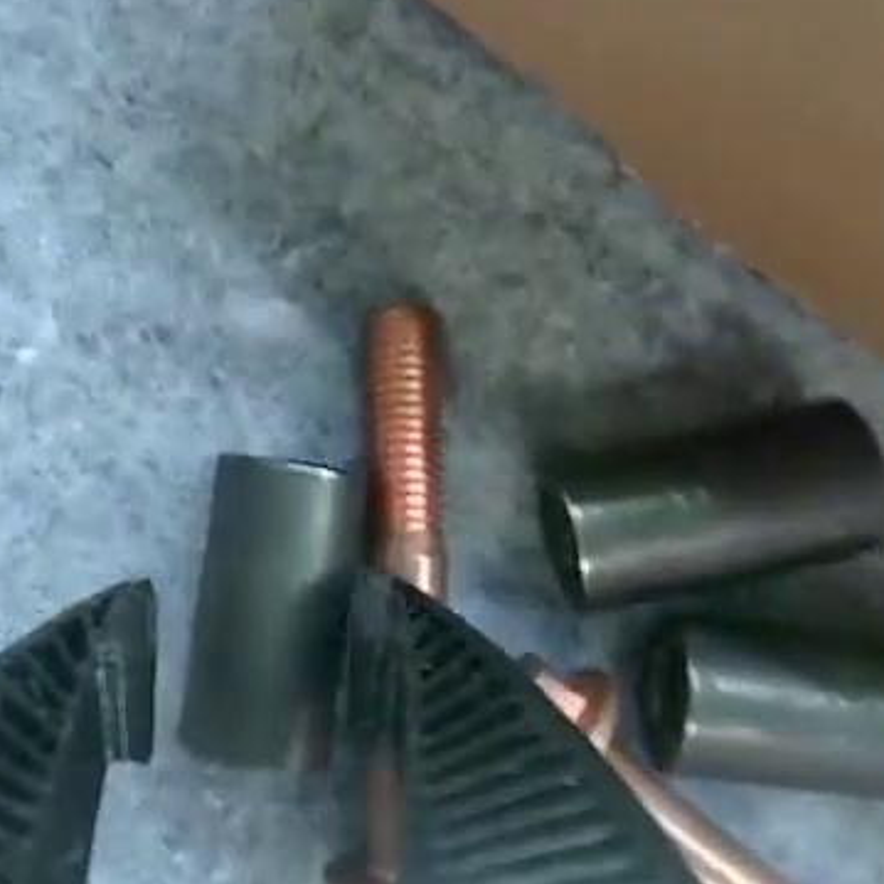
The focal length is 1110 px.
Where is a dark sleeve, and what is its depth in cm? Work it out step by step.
Position in the image: (257, 606)
Edges: (249, 766), (296, 462)
Span in the image = sqrt((296 - 249)**2 + (766 - 462)**2) = 308 px
Physical span ~ 3.5 cm
Depth = focal length * physical span / span in the image = 1110 * 3.5 / 308 = 12.6 cm
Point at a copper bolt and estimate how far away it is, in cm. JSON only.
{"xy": [402, 442], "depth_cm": 13.4}
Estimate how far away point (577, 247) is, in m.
0.139
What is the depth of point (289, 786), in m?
0.140
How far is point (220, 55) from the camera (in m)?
0.145
